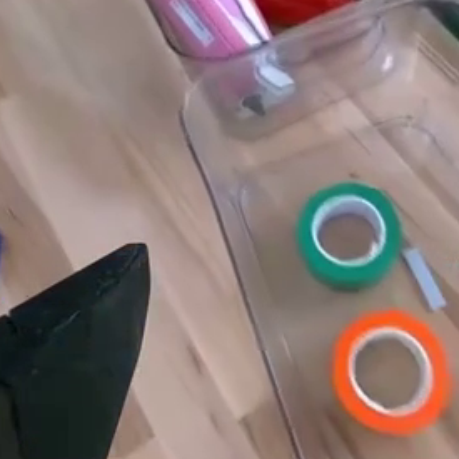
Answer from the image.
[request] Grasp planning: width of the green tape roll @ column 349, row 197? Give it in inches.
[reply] Maybe 2.3 in.
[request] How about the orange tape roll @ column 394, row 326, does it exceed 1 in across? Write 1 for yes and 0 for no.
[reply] 1
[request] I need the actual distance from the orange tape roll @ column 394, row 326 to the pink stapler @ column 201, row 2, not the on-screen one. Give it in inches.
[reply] About 8.8 in, straight-line.
